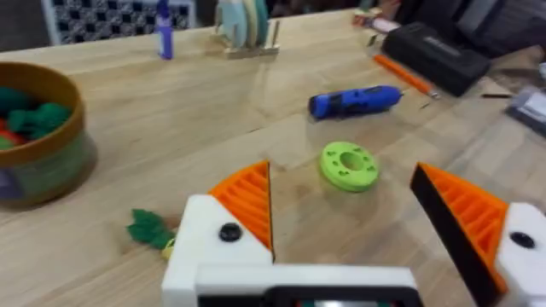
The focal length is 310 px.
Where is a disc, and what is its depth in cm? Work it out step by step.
Position in the image: (350, 167)
Opposite edges: (327, 145), (368, 186)
Span in the image = √((368 − 327)² + (186 − 145)²) = 58 px
Physical span ≈ 8.7 cm
Distance from the camera = focal length × physical span / span in the image = 310 × 8.7 / 58 = 46.5 cm
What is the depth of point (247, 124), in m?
0.505
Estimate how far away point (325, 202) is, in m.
0.432
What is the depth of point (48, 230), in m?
0.325
